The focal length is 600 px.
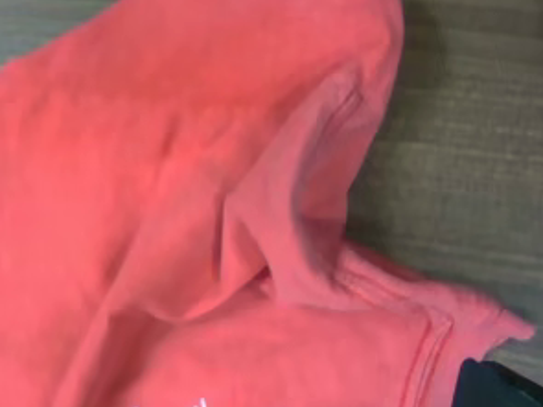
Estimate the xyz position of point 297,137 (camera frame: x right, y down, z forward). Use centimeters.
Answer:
(0.9, -2.6, 23.4)

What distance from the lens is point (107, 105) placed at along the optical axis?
0.29 m

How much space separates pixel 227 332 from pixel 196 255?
37 mm

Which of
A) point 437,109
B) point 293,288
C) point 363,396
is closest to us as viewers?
point 293,288

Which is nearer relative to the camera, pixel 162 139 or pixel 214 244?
pixel 214 244

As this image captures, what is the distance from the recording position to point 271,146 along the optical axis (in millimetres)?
239

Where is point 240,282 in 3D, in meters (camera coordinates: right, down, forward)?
(-0.014, 0.033, 0.255)

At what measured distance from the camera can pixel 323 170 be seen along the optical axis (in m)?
0.25

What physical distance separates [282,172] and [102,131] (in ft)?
0.35

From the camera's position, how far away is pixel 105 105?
0.943 feet

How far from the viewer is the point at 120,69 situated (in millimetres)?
287

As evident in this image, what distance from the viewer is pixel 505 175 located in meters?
0.27

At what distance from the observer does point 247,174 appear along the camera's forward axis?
0.24 m

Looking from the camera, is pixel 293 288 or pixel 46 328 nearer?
pixel 293 288

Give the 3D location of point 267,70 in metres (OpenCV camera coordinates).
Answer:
(-0.002, -0.061, 0.275)

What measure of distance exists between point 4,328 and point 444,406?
0.647 ft

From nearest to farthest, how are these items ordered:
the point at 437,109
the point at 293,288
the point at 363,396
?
the point at 293,288 → the point at 363,396 → the point at 437,109

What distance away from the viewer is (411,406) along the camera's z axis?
0.819 feet

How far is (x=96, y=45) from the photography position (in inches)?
11.36

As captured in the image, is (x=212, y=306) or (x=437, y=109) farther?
(x=437, y=109)

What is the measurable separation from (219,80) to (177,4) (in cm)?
4.3

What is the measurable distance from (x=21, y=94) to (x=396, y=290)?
205 millimetres

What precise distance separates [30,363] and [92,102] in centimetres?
12.9
